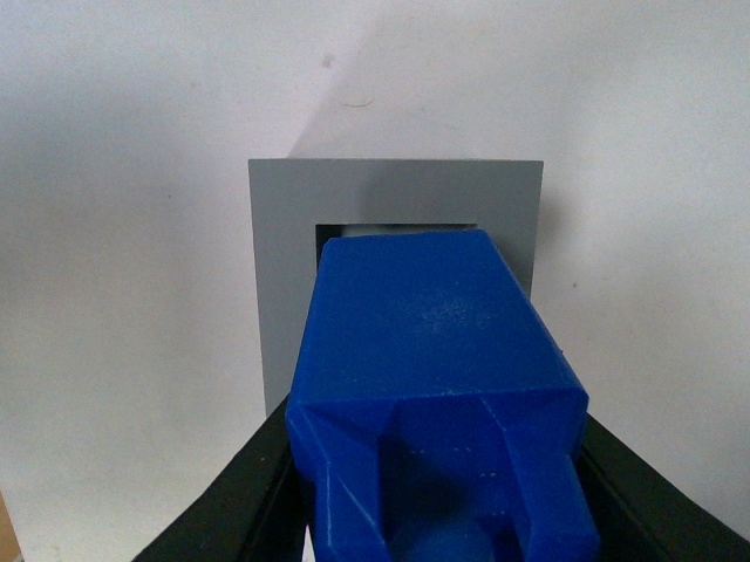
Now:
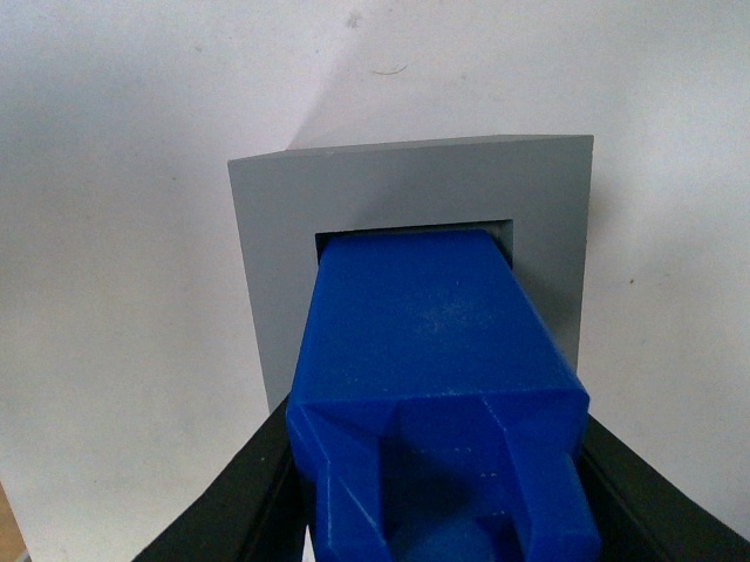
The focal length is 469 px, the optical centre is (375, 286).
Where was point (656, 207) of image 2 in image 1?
[594, 220]
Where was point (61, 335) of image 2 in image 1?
[61, 340]
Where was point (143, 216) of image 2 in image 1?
[140, 230]
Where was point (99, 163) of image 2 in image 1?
[100, 183]
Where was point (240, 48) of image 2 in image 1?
[229, 83]
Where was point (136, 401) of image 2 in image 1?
[130, 400]
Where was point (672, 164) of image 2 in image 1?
[605, 183]
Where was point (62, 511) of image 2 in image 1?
[56, 508]
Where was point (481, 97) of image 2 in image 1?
[439, 126]
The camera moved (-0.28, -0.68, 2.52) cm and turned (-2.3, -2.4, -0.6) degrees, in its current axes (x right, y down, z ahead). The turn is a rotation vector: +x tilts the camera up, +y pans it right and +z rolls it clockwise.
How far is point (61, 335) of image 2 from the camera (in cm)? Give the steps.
Same point in image 1: (61, 340)
Lens distortion: small
Without the rotation = (61, 340) rotated by (2.3, 2.4, 0.6) degrees = (89, 317)
Shift in x = 89 - 61 = 28 px
Pixels from centre = 89 - 375 = -286 px
Depth = (focal length × move right - pixels from centre × move ahead) / shift = (469 × (-0.28) - (-286) × 2.52) / 28 = (-131.32 - (-720.72)) / 28 = 589.4 / 28 = 21.1 cm
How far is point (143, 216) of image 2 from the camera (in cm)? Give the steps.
Same point in image 1: (140, 230)
Lens distortion: small
Without the rotation = (140, 230) rotated by (2.3, 2.4, 0.6) degrees = (164, 210)
Shift in x = 164 - 143 = 21 px
Pixels from centre = 164 - 375 = -211 px
Depth = (focal length × move right - pixels from centre × move ahead) / shift = (469 × (-0.28) - (-211) × 2.52) / 21 = (-131.32 - (-531.72)) / 21 = 400.4 / 21 = 19.1 cm
